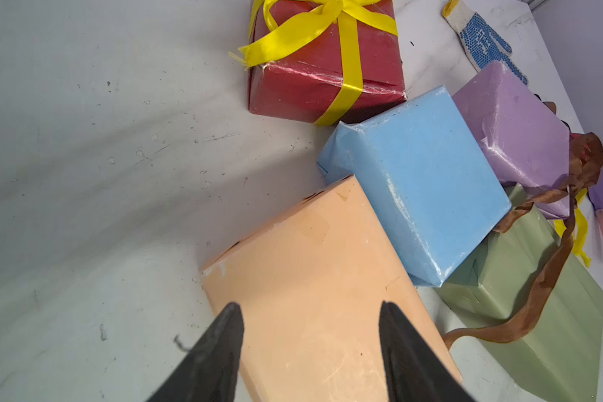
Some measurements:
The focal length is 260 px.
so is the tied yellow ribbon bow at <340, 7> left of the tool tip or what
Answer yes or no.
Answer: No.
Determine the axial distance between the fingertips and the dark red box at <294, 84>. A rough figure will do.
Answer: Around 149 millimeters.
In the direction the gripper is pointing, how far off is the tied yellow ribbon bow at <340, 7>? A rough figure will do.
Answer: Around 185 millimeters.
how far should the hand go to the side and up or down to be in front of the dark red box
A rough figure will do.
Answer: 16 millimeters left / 53 millimeters up.
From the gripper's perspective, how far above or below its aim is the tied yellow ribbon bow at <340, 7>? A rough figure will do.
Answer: 105 millimeters up.
